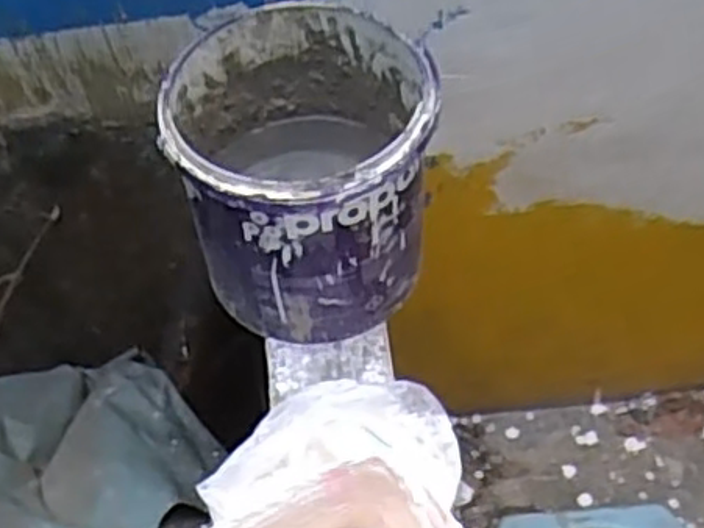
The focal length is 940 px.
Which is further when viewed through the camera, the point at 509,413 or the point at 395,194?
the point at 509,413

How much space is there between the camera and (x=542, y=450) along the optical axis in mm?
1449

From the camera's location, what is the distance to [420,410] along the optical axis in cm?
64.3

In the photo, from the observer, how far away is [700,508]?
138.2 centimetres

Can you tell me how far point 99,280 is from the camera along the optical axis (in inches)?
45.40

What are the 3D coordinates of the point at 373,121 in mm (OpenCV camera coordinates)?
(17, -113, 746)

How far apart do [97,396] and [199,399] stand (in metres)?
0.119

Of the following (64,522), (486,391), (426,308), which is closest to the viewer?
(64,522)

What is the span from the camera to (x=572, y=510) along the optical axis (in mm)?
1393

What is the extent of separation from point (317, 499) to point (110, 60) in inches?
24.68

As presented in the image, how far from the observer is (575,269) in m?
1.280

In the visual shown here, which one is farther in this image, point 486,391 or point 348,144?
point 486,391

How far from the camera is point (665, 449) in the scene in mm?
1454

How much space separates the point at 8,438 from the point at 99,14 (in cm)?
47.3

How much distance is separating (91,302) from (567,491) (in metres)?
0.749

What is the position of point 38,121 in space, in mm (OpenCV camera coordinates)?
(-312, -142, 914)

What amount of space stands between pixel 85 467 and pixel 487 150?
54.5 centimetres

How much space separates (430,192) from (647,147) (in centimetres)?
25.6

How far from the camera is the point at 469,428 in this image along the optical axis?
1492mm

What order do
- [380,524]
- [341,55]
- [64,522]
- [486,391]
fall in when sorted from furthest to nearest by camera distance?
[486,391], [64,522], [341,55], [380,524]

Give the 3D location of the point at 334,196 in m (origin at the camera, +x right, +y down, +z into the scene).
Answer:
(-0.011, -0.041, 0.568)

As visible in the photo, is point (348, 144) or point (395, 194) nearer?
point (395, 194)

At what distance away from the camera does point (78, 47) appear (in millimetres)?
848
